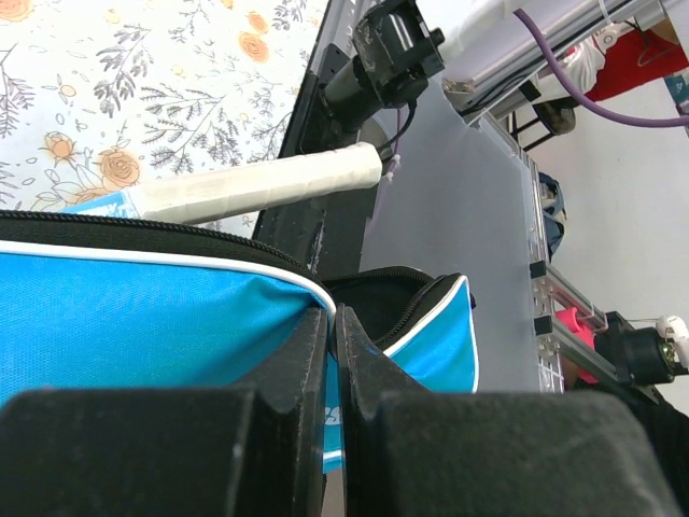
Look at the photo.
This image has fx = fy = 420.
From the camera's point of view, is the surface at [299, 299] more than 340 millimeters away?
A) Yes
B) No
B
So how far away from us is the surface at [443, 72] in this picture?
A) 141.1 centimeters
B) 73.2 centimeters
B
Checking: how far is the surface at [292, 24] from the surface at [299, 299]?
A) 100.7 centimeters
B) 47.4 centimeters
B
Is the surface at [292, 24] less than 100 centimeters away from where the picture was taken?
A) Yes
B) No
A
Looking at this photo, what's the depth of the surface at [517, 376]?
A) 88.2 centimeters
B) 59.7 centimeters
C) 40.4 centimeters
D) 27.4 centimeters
B
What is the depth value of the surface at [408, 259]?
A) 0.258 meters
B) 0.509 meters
B
